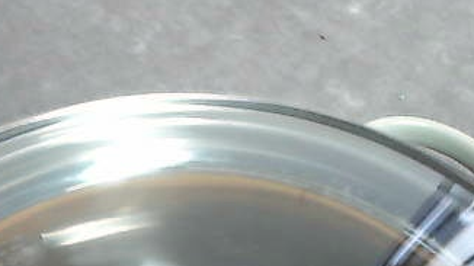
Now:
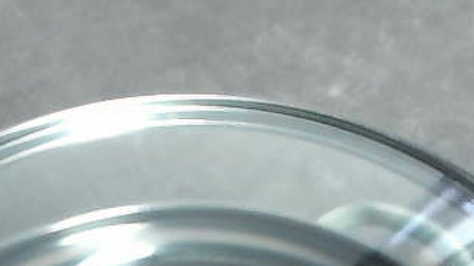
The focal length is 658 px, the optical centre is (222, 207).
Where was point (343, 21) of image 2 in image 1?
out of view
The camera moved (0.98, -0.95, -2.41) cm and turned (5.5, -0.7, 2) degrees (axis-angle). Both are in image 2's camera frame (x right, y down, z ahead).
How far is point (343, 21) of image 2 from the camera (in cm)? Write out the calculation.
Same point in image 1: out of view, so can't triangulate
Depth ≈ 56.1 cm
